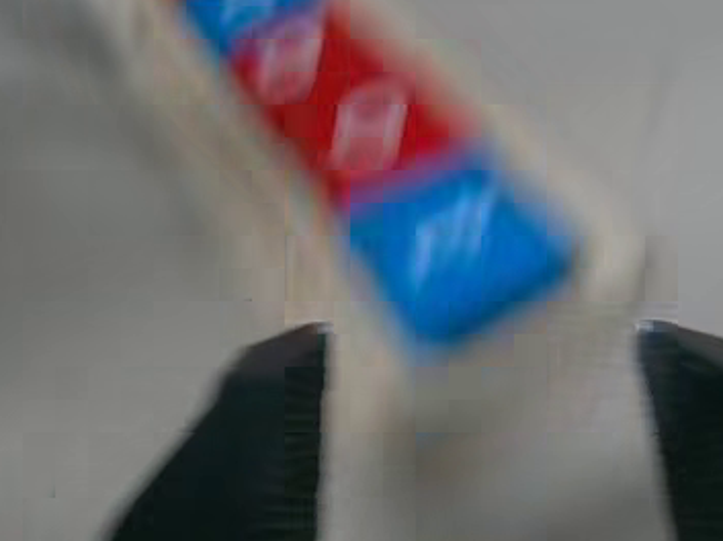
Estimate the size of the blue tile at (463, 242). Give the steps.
True size ≈ 3.1 cm
Opposite edges: (381, 290), (532, 203)
Size in pixels = √((532 - 381)² + (290 - 203)²) = 174 px
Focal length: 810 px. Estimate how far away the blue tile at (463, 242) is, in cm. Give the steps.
Depth = focal length · true size / size in pixels = 810 · 3.1 / 174 = 14.4 cm
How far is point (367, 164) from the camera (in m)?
0.15
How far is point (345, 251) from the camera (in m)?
0.15
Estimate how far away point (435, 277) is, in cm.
13.5
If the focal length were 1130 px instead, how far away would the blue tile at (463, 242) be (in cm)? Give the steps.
Depth = focal length · true size / size in pixels = 1130 · 3.1 / 174 = 20.1 cm
